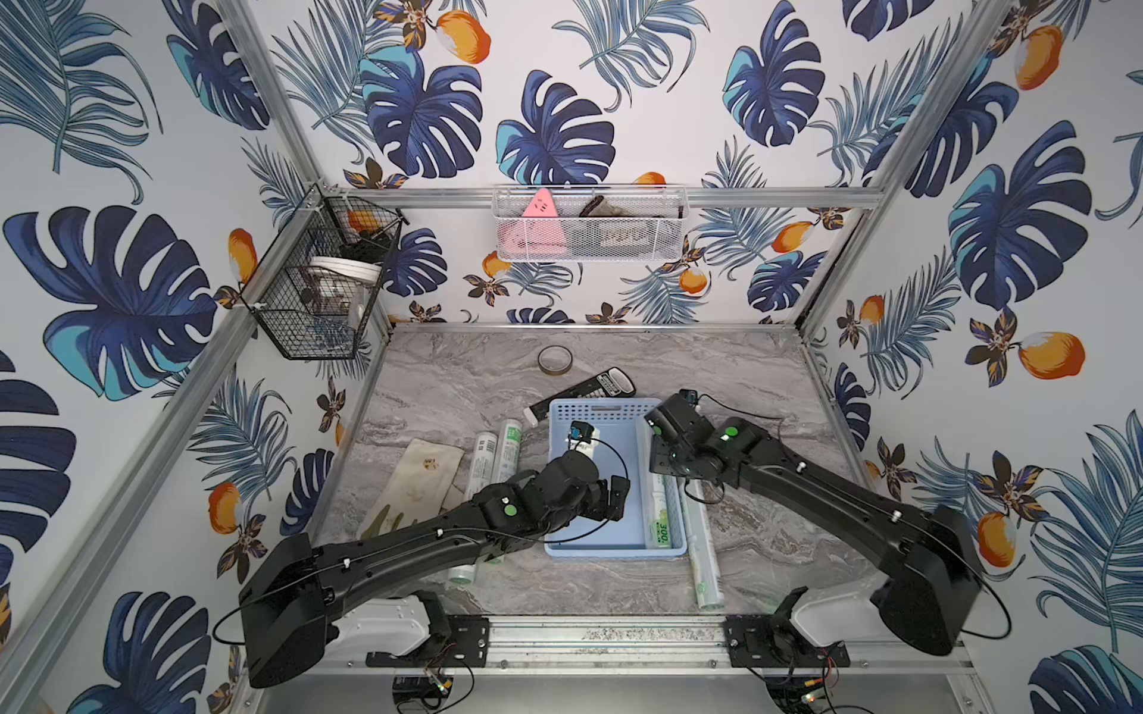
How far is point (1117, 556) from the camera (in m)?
0.544
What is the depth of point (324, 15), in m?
0.721
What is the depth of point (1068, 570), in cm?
59.3
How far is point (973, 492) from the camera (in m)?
0.742
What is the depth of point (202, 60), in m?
0.665
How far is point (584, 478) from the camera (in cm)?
57.4
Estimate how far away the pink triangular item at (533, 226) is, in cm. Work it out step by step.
Physical size ≈ 12.2 cm
Opposite edges: (533, 196), (533, 257)
Apparent size = 257 - 196 = 61 px
Focal length ≈ 440 px
Depth = focal length · physical size / apparent size = 440 · 12.2 / 61 = 88.0 cm
